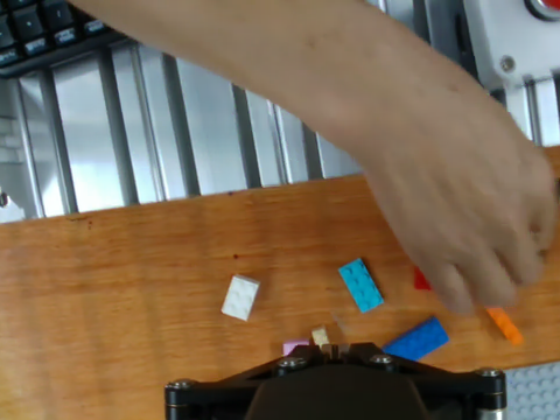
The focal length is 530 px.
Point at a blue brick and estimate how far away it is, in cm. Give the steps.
Position in the image: (359, 281)
Edge pixels: (349, 264), (373, 307)
Size in the image = sqrt((373 - 349)^2 + (307 - 264)^2) = 49 px
Physical size ≈ 3.2 cm
Depth = focal length * physical size / size in the image = 530 * 3.2 / 49 = 34.6 cm
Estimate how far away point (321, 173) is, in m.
0.337
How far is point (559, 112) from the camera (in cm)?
33.0
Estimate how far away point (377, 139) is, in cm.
22.7
